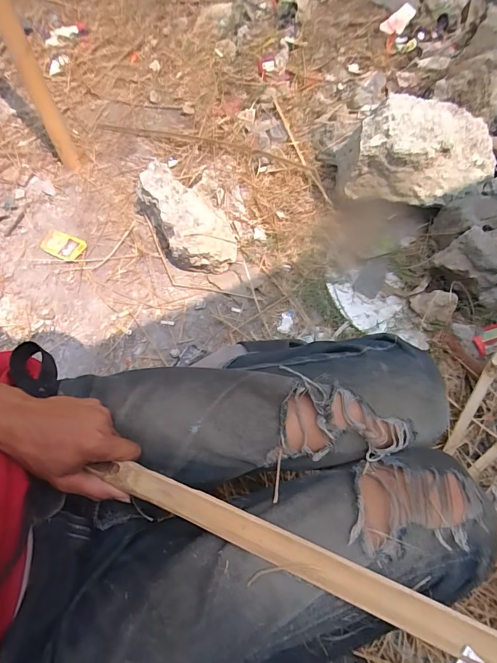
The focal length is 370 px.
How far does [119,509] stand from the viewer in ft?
1.235

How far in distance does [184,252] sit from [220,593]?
0.726m

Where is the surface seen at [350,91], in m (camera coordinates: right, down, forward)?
(0.305, -0.711, 1.196)

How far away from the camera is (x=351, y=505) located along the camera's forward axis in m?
0.306

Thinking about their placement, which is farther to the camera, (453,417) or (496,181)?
(496,181)

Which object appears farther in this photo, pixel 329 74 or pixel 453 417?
pixel 329 74

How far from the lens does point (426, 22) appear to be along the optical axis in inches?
51.40

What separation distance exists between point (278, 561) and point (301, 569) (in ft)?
0.064

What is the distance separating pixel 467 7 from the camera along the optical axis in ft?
4.285

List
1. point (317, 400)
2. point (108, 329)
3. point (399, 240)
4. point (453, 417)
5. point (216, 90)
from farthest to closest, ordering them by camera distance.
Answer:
point (216, 90), point (399, 240), point (108, 329), point (453, 417), point (317, 400)

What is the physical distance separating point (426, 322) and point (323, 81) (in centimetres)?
83.7

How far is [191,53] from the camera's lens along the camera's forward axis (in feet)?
4.032

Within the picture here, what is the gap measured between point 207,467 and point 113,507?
0.112m

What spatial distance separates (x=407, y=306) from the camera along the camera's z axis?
0.895 metres

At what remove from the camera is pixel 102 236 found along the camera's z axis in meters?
0.954

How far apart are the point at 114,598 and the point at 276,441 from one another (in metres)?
0.198

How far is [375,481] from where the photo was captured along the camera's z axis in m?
0.323

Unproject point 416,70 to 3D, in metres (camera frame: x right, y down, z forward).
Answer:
(0.516, -0.795, 1.239)

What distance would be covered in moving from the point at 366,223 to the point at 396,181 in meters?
0.116

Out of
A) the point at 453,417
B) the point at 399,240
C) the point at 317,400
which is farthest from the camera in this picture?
the point at 399,240

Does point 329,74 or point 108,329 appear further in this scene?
point 329,74

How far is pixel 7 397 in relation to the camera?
346mm

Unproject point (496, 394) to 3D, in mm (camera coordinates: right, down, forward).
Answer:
(518, 135, 781)
